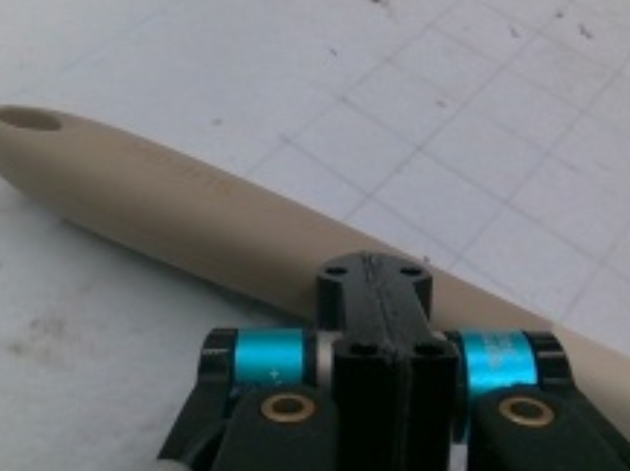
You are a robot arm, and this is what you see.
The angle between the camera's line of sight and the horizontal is 54 deg.
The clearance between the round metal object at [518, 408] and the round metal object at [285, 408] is 0.9 inches.
